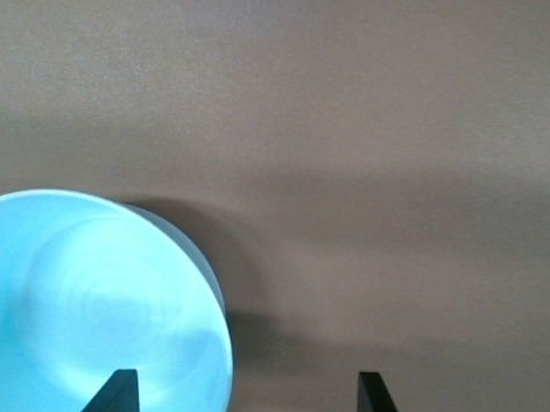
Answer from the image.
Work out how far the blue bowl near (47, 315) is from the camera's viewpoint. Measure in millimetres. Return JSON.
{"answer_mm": 194}

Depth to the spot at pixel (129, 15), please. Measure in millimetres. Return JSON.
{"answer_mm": 180}

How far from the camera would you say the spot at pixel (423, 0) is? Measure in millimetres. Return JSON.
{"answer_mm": 171}

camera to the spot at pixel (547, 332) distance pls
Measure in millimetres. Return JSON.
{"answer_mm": 187}

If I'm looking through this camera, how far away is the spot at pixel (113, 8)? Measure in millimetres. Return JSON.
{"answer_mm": 180}

